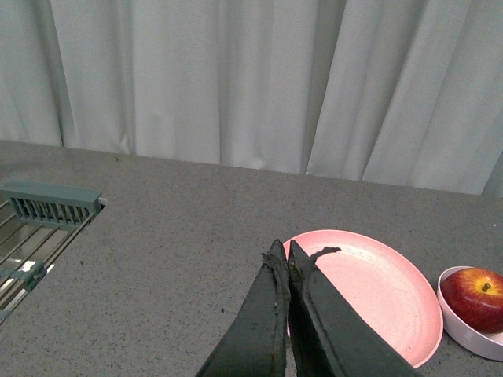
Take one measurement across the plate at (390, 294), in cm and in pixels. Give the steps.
Real span: about 21.6 cm
Edges: (315, 231), (440, 339)
Span in pixels = sqrt((440 - 315)^2 + (339 - 231)^2) = 165 px
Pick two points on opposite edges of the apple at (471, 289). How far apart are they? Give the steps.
Real span: about 7.1 cm
Edges: (471, 268), (471, 327)
Span in pixels = 327 - 268 = 59 px
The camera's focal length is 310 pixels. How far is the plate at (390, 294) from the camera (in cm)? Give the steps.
Depth = focal length * real span / span in pixels = 310 * 21.6 / 165 = 40.6 cm
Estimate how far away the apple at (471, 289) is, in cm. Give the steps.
Depth = focal length * real span / span in pixels = 310 * 7.1 / 59 = 37.3 cm
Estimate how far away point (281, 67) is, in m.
0.601
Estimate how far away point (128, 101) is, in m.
0.699
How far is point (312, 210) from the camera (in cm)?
61.1
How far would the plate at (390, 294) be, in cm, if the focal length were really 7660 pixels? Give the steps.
Depth = focal length * real span / span in pixels = 7660 * 21.6 / 165 = 1002.8 cm
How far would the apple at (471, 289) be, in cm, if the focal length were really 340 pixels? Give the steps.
Depth = focal length * real span / span in pixels = 340 * 7.1 / 59 = 40.9 cm
